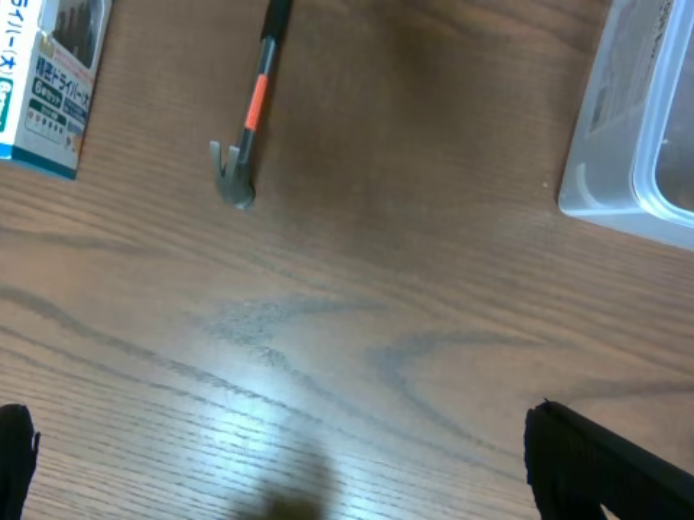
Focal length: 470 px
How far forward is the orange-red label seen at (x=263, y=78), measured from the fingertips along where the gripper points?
~22.9 centimetres

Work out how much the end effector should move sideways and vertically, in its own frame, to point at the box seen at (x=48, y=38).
Left 13.0 centimetres, up 7.0 centimetres

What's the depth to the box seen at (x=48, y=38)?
~24.7 centimetres

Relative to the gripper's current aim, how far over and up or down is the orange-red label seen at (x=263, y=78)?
Left 1.7 centimetres, up 4.7 centimetres

